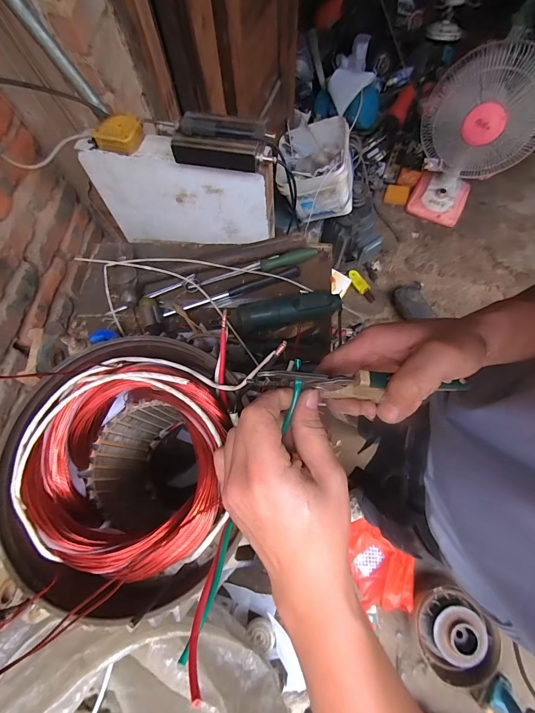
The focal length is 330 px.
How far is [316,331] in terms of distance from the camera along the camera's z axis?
575 millimetres

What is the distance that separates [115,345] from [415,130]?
1.83 metres

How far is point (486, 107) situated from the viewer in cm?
108.6

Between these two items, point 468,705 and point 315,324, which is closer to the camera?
point 315,324

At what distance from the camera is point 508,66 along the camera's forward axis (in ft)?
3.33

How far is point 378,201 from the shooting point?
5.320 ft

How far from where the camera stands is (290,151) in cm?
110.7

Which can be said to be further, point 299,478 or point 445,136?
point 445,136

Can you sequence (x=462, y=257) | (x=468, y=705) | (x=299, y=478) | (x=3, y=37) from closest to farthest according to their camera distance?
1. (x=299, y=478)
2. (x=3, y=37)
3. (x=468, y=705)
4. (x=462, y=257)

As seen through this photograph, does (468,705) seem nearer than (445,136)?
Yes

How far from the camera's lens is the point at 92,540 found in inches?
10.02

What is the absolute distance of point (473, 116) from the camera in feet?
3.67

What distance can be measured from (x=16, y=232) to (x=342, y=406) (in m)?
0.77

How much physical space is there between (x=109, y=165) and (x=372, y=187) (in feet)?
4.37

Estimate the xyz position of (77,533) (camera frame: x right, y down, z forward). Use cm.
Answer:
(-14.6, 13.5, 25.5)

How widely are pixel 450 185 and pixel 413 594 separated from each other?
5.360ft

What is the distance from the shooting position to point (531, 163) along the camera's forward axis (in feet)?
4.98

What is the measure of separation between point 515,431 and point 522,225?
1.69 meters

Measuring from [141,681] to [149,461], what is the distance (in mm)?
227

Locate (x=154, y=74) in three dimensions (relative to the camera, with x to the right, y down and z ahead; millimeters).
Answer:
(-252, -629, 744)

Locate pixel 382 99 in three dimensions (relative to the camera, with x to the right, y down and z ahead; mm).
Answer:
(524, -1167, 1515)

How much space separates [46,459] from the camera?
0.27 metres

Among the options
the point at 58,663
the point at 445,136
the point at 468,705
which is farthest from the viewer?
the point at 445,136
